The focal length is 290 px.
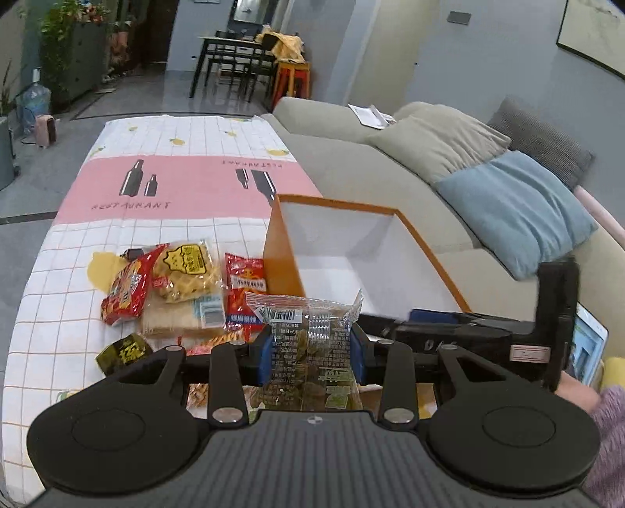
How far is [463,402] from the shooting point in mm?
60

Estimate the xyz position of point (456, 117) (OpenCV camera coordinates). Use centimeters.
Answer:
(57.5, -59.3, 98.1)

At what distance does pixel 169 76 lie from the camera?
136.35 inches

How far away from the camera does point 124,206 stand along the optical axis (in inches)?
18.07

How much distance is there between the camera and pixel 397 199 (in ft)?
2.557

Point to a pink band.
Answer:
[176,184]

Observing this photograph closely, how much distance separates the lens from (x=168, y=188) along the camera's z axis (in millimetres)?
539

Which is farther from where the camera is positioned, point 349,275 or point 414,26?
point 414,26

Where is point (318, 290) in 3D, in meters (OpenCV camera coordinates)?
(0.006, 0.042, 0.441)

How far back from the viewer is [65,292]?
293 mm

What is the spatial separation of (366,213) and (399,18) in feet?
9.189

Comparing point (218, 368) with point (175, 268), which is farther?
point (175, 268)

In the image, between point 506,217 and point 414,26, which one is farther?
point 414,26

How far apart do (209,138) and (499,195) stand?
2.886 ft

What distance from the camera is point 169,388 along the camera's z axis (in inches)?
2.67

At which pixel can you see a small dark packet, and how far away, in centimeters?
(121, 352), 22.2 centimeters

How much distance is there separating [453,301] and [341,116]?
1104 millimetres

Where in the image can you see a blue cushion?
(520, 211)

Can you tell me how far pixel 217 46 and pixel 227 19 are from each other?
136.4 centimetres

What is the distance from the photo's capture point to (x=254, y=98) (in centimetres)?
322.0
